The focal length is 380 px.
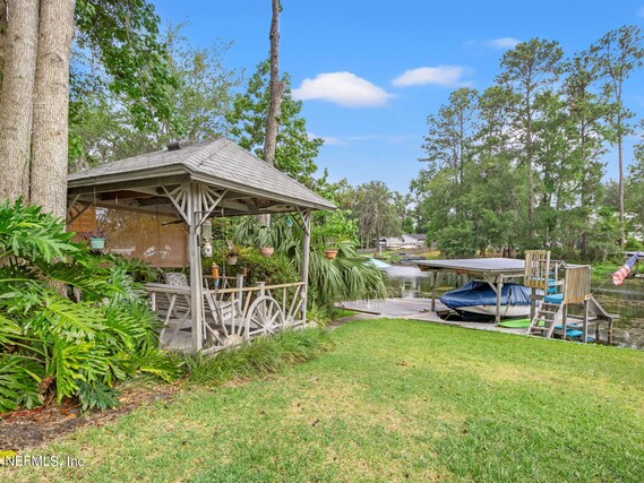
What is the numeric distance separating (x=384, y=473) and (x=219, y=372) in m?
2.41

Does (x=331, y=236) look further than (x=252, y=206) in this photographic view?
Yes

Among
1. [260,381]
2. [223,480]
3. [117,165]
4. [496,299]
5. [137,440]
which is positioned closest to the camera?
[223,480]

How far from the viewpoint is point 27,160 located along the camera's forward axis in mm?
4444

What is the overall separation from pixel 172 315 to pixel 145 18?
663 centimetres

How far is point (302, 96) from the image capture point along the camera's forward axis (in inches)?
669

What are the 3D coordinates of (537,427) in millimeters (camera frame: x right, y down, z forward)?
(1949, 1683, 3482)

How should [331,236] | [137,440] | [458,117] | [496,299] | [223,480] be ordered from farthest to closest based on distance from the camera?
[458,117]
[496,299]
[331,236]
[137,440]
[223,480]

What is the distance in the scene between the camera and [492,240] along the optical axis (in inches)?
1290

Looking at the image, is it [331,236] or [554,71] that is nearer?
[331,236]

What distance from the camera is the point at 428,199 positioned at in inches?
1526

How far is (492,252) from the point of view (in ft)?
125

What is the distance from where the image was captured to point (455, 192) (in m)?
36.7

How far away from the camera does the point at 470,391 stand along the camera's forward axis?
4.42 meters

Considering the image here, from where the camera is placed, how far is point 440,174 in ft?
125

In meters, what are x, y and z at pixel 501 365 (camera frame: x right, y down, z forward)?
(2.73, 1.89, 5.82)

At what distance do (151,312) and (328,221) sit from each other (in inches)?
308

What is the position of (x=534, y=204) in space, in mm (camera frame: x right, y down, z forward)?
(18404, -3233, 33215)

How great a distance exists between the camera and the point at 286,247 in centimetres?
908

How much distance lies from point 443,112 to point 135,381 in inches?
1753

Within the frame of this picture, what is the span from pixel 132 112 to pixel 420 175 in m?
42.4

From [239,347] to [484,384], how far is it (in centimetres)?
317
